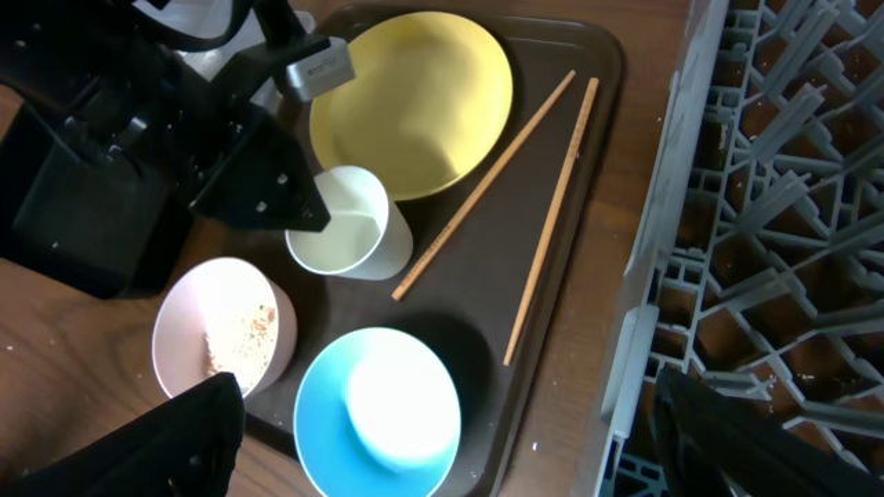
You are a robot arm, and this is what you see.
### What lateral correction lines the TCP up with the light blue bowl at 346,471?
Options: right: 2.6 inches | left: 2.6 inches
left: 2.6 inches

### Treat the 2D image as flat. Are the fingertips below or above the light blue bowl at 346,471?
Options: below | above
above

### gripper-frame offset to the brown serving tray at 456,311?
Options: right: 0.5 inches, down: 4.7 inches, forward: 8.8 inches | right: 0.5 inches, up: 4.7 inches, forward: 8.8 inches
right: 0.5 inches, down: 4.7 inches, forward: 8.8 inches

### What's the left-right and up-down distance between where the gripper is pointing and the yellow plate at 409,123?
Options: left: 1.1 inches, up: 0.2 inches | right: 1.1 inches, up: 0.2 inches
left: 1.1 inches, up: 0.2 inches

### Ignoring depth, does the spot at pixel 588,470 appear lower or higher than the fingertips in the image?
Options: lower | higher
lower

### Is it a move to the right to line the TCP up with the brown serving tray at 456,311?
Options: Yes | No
Yes

